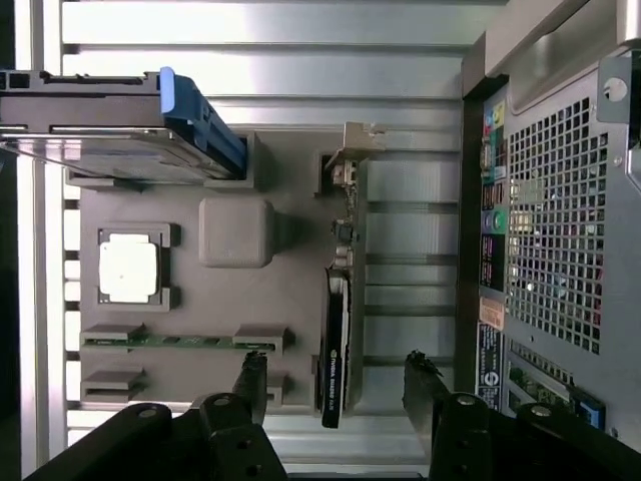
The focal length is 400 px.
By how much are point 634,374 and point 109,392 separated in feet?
1.011

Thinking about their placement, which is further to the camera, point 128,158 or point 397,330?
point 397,330

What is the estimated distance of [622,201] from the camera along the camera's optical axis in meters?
0.150

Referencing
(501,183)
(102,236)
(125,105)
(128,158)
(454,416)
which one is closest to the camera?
(454,416)

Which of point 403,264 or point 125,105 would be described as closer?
point 125,105

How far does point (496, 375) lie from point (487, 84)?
0.204 m

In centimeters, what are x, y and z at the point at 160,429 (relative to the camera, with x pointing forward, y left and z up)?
(9.1, 3.7, -4.3)

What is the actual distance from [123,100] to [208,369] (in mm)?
213

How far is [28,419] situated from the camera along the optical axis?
0.309 metres

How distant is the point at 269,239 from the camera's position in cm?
16.3

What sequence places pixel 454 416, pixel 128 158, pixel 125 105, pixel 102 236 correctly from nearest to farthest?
pixel 454 416, pixel 125 105, pixel 128 158, pixel 102 236

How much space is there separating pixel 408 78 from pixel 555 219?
0.163 metres

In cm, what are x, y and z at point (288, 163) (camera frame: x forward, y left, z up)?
(29.7, 2.3, 6.1)

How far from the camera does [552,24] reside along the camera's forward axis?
18.2 cm

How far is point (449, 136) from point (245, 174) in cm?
15.7

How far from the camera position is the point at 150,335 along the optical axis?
29.6 cm

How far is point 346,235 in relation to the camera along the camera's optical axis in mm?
228

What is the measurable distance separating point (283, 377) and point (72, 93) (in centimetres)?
22.9

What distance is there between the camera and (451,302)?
1.000 ft

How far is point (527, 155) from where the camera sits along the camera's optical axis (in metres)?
0.224

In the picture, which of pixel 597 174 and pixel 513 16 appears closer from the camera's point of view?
pixel 597 174

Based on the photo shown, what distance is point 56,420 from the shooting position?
0.312 metres

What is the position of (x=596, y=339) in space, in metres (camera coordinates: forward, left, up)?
(0.163, -0.116, -0.039)
